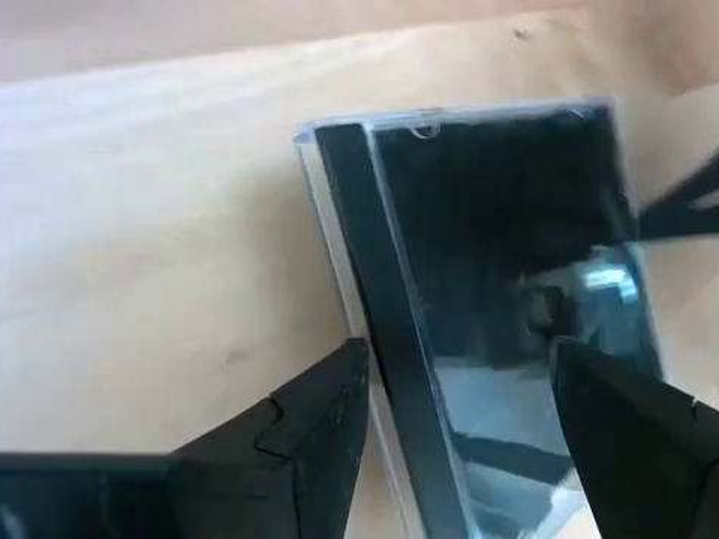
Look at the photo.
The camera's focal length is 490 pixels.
Hey, which is nearer the camera, the spot at pixel (652, 211) or the spot at pixel (689, 354)? Answer in a sentence. Answer: The spot at pixel (652, 211) is closest.
If I'm looking through this camera, how far away is the spot at pixel (122, 129)? Tell me briefly. Answer: About 12.4 cm.
Between the spot at pixel (704, 410) and the spot at pixel (327, 51), which is further from where the shot was taken? Answer in a sentence. Answer: That's the spot at pixel (327, 51).
